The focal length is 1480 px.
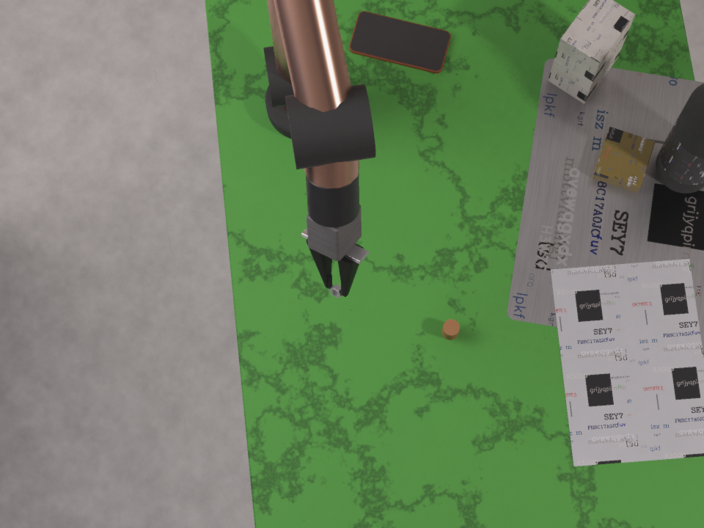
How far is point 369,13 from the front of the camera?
232.7 centimetres

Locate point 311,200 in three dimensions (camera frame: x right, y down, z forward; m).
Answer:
(-0.050, -0.078, 1.823)

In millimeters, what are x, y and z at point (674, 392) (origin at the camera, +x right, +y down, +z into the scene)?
(473, 189, 2167)

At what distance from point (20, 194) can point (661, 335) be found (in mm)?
1530

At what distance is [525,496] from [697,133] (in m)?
0.571

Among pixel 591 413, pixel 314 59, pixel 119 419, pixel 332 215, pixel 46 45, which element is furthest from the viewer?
pixel 46 45

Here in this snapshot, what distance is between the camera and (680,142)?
2105 mm

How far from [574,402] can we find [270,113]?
0.632 metres

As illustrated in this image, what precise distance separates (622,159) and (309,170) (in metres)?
0.647

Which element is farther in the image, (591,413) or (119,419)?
(119,419)

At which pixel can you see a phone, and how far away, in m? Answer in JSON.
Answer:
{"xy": [400, 42], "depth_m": 2.313}

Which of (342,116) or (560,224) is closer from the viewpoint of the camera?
(342,116)

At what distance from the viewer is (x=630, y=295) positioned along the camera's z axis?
86.90 inches

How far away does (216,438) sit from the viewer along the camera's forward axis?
3003 millimetres

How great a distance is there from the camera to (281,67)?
2081 mm

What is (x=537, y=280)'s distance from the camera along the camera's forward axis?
2215mm

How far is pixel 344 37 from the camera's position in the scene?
7.630 ft

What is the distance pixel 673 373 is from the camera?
7.136 ft
